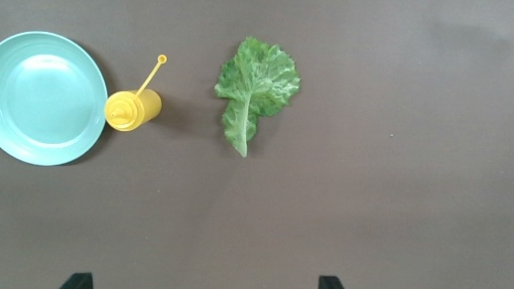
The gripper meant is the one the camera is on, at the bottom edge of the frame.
fingertip plane to the green lettuce leaf - 424 millimeters
lateral gap from the fingertips to the green lettuce leaf - Right 52 millimeters
the green lettuce leaf vertical offset from gripper line, tool frame - Up 106 millimeters
